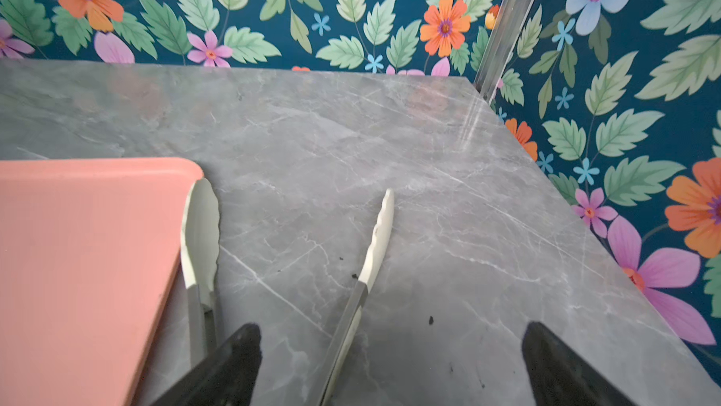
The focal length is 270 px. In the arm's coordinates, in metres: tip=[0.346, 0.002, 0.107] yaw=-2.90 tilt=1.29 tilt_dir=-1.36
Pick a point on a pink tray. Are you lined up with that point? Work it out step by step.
Pink tray: pixel (88, 218)
Where the gripper would land, going straight down: (368, 400)
Offset right in the picture ≈ -0.224 m
Offset up in the picture ≈ 0.101 m
Picture right, in the arm's axes = (cos(yaw), sin(yaw)) = (cos(-2.90), sin(-2.90)) = (-0.971, -0.239)
Picture up, in the arm's axes = (-sin(yaw), cos(yaw)) = (0.239, -0.971)
Move = offset right × picture right + offset up × picture up = -0.224 × (-0.971, -0.239) + 0.101 × (0.239, -0.971) = (0.242, -0.045) m
Target = tip + move = (0.346, 0.002) + (0.242, -0.045) = (0.588, -0.043) m
Distance to move = √(0.242² + (-0.045)²) = 0.246 m
Lined up (within 0.02 m)? 0.246 ≥ 0.02, so no
